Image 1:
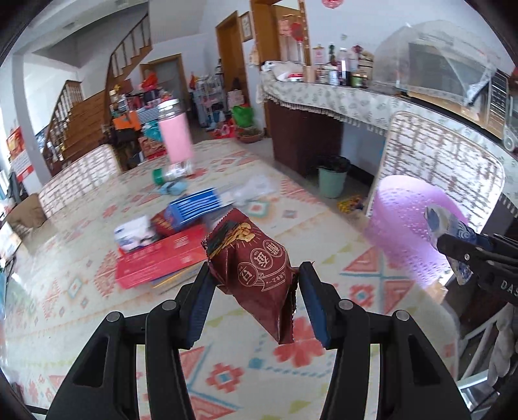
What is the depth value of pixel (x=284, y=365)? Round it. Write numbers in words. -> Fifteen centimetres.
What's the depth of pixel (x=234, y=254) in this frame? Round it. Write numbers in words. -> Ten centimetres.
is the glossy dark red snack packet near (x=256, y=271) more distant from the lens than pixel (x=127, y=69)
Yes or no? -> No.
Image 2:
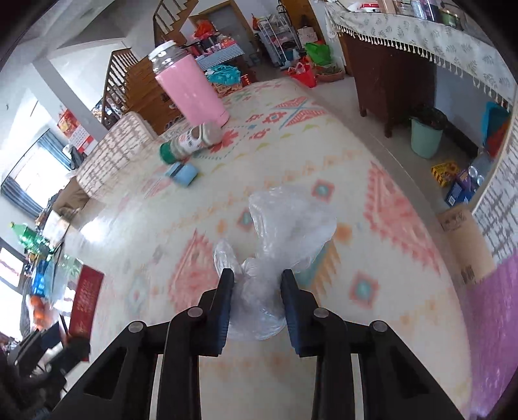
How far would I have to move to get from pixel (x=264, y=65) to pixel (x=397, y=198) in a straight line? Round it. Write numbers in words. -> Four hundred twenty-five centimetres.
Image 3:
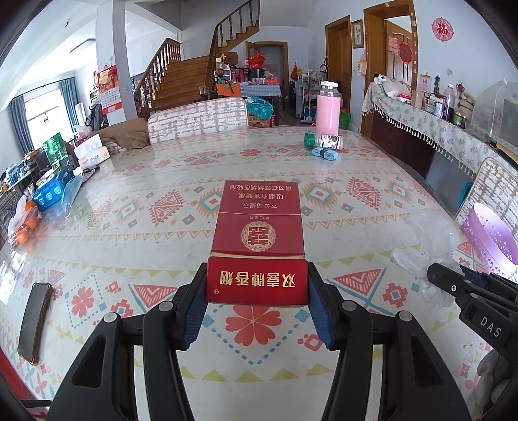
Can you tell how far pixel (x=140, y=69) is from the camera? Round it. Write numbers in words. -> Three hundred forty-eight centimetres.
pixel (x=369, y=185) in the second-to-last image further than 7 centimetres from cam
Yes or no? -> Yes.
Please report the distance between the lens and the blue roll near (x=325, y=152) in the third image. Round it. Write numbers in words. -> Forty-five centimetres.
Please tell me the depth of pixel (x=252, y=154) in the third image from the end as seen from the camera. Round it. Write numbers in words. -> Fifty centimetres.
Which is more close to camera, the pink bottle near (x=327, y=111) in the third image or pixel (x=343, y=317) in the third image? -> Pixel (x=343, y=317) in the third image.
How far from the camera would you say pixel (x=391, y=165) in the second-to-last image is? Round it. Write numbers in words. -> Fourteen centimetres.
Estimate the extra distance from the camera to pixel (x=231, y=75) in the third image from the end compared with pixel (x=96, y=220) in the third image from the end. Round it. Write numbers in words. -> Two hundred seventy-three centimetres.
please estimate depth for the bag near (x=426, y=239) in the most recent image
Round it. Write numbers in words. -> Twenty-three centimetres.
